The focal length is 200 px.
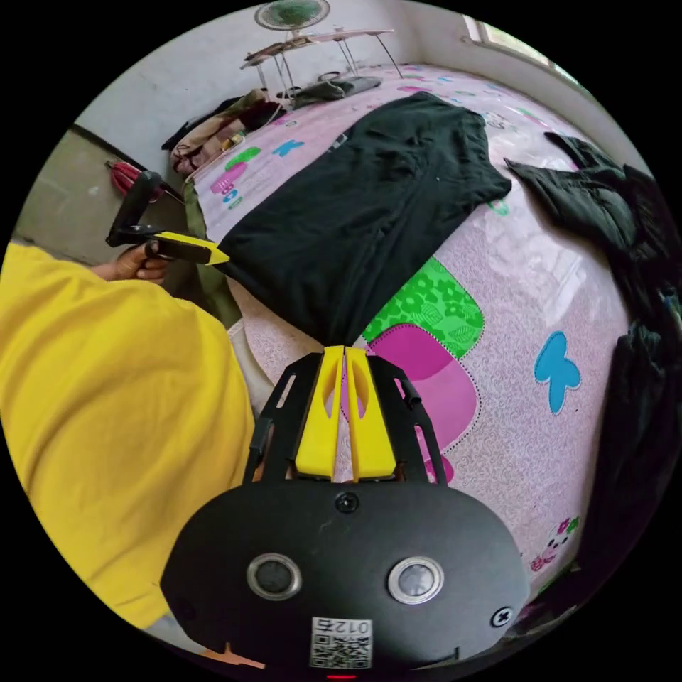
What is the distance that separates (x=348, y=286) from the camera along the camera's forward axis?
18.8 cm

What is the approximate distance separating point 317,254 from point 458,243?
169mm

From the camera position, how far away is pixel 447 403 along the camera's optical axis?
170mm

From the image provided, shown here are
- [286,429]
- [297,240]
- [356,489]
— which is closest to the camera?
[356,489]

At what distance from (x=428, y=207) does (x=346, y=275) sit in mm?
140

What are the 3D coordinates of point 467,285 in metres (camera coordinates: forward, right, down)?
(0.188, 0.138, -0.068)

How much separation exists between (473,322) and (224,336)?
0.29 m

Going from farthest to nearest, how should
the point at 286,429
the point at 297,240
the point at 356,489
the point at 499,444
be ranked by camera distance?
the point at 297,240 → the point at 499,444 → the point at 286,429 → the point at 356,489

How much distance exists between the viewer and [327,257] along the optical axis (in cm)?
20.7

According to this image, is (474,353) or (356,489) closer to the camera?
(356,489)

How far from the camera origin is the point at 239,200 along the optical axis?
32.5cm

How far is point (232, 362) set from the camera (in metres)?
0.22

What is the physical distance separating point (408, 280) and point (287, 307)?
0.13 metres

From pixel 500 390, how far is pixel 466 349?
5.5 cm

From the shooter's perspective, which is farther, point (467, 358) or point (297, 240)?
point (297, 240)

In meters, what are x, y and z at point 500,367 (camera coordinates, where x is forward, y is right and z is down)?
(0.160, 0.156, 0.019)

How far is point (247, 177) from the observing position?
34.6cm

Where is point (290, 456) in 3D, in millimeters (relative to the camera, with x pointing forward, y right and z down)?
(61, -18, 37)

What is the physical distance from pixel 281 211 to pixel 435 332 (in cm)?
26.1

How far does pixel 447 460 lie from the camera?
6.41 inches

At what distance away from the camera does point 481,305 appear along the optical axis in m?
0.18

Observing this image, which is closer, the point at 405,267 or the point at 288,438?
the point at 288,438

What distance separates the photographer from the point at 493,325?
170mm
